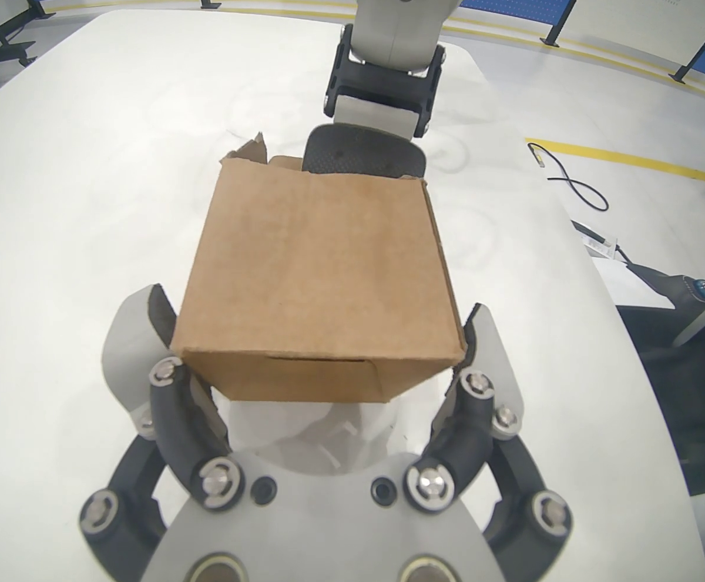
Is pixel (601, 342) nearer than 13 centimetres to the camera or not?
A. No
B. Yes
A.
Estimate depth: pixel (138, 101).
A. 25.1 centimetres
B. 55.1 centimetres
A.
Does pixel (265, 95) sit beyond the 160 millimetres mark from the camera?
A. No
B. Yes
B.
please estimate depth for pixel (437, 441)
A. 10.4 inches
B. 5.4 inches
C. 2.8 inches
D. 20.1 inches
C.
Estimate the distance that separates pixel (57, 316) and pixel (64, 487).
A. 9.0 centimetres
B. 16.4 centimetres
A.
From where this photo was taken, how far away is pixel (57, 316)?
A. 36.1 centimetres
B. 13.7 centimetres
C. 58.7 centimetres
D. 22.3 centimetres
B.
